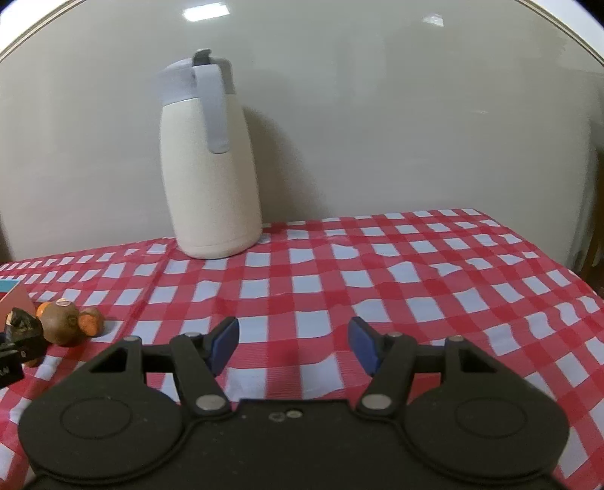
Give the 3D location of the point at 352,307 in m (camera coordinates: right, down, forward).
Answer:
(0.055, 0.048, 0.253)

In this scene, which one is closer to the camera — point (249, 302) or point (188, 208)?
point (249, 302)

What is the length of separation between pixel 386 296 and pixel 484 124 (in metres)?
0.438

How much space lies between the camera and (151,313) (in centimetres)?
26.8

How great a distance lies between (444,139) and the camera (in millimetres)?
427

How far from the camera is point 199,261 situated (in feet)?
1.195

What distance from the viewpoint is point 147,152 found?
415 millimetres

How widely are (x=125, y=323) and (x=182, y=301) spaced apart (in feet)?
0.227

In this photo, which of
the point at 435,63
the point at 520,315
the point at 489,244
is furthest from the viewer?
the point at 435,63

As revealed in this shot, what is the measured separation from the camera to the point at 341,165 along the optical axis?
44.6cm

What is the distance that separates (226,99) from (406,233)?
30.7 centimetres

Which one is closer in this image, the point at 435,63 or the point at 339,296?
the point at 339,296

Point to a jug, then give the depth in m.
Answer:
(210, 161), 0.308 m

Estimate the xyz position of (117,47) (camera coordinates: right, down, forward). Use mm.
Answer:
(-309, -367, 316)

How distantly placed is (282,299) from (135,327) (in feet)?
0.513

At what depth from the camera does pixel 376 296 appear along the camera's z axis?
10.36 inches

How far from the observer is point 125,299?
0.292 meters

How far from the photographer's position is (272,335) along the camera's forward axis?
0.763ft
